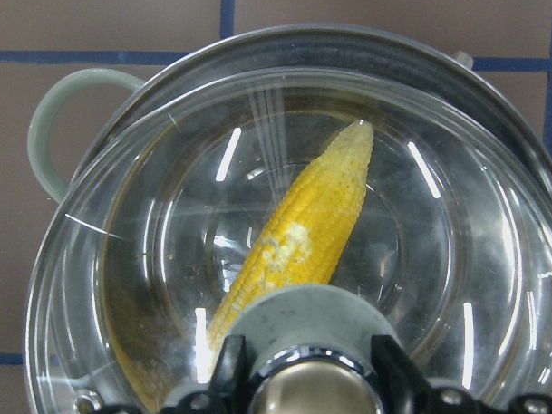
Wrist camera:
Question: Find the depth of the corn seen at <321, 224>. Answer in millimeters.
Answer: 227 millimeters.

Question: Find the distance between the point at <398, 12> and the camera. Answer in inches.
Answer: 12 inches.

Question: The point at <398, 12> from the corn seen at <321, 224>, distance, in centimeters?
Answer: 18 centimeters.

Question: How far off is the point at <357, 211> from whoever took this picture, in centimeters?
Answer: 23 centimeters.

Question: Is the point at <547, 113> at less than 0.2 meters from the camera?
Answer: No.

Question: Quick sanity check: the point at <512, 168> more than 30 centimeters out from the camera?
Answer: No.

